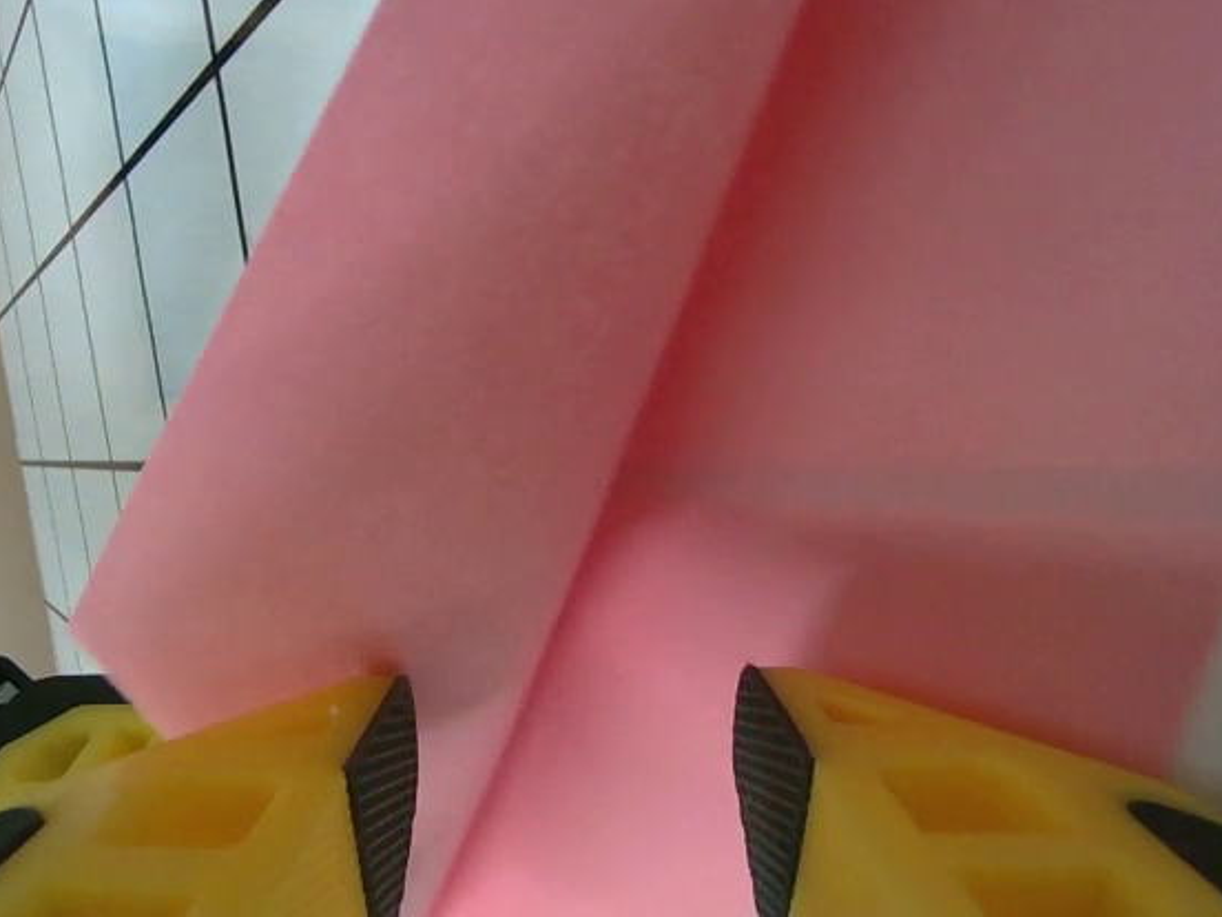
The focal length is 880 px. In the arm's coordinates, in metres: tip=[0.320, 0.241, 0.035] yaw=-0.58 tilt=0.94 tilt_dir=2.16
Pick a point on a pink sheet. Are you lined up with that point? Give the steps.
Pink sheet: pixel (767, 209)
Going straight down, the gripper lands at: (727, 654)
Offset right in the image: about 0.007 m
Offset up in the image: about 0.053 m
Image right, in the arm's axes = (cos(yaw), sin(yaw)) = (cos(-0.58), sin(-0.58)) = (0.836, -0.548)
Image up, in the arm's axes = (-sin(yaw), cos(yaw)) = (0.548, 0.836)
Move = offset right * image right + offset up * image up = 0.007 * (0.836, -0.548) + 0.053 * (0.548, 0.836) = (0.035, 0.040) m
Target = tip + move = (0.320, 0.241) + (0.035, 0.040) = (0.355, 0.281) m
Length of the move = sqrt(0.035^2 + 0.040^2) = 0.053 m
Lined up (within 0.02 m)? 0.053 >= 0.02, so no
